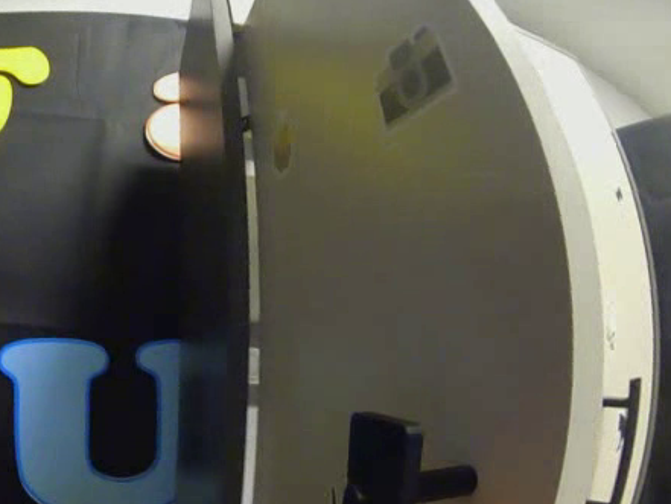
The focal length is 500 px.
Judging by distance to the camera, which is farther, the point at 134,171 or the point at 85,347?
the point at 134,171

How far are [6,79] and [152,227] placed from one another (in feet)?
1.36

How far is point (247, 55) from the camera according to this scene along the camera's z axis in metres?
0.41

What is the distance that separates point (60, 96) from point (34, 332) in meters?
0.47

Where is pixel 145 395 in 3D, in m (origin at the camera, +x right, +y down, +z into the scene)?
(-0.262, 0.228, 0.616)

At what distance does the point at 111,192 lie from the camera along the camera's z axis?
0.69 m

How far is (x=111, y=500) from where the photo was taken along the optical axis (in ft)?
1.79

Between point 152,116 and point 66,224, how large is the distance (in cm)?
27.2

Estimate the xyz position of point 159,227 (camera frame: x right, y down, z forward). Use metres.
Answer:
(-0.264, -0.046, 0.708)

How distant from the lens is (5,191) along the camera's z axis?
60.6cm

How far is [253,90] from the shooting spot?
1.313 feet

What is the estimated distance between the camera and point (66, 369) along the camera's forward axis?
57.1 cm

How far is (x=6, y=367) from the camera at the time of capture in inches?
20.89

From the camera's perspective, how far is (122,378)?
0.61 m

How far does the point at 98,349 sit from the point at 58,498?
25.8 centimetres

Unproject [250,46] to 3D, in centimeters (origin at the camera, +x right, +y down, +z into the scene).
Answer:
(-5.5, -21.2, 40.5)

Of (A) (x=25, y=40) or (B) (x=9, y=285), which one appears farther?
(A) (x=25, y=40)

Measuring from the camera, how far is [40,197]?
631 millimetres

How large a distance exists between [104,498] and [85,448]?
0.09 meters

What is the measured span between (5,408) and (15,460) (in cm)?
8.8
